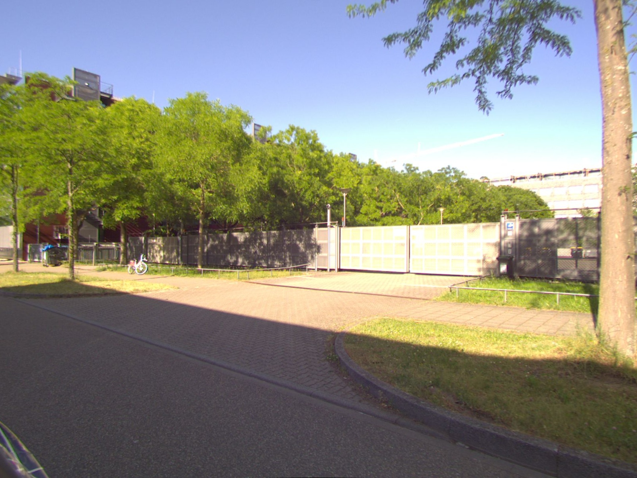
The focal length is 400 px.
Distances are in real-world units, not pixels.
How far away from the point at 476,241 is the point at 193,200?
1349 centimetres

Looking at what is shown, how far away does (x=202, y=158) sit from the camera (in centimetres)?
1622

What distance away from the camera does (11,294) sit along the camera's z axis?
40.6 feet

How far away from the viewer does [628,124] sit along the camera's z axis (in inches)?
160

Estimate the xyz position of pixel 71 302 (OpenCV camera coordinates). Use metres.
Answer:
(-6.64, 1.65, 10.65)

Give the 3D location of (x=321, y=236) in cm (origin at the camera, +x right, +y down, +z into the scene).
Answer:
(14, -12, 2072)

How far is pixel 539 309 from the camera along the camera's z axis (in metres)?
8.30

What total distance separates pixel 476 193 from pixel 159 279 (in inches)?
1263

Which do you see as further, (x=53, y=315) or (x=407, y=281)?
(x=407, y=281)

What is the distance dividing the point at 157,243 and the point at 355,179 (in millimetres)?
18809

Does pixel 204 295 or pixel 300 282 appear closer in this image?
pixel 204 295

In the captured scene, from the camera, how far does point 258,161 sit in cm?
1757

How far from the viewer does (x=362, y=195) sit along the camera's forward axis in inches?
926

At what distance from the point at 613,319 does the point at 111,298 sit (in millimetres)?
11766

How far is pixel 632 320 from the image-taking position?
6.92 meters

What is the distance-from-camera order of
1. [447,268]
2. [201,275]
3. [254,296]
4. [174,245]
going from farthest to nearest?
[174,245] > [201,275] > [447,268] > [254,296]

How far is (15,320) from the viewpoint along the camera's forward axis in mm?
8010

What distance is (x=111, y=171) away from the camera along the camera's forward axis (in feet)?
50.2

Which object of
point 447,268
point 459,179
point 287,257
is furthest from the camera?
point 459,179

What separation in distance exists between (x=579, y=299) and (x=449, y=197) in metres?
27.6

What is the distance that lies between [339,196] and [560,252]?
12.9 m

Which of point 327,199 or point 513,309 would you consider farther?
point 327,199

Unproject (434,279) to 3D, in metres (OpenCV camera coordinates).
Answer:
(4.28, 1.45, 14.63)
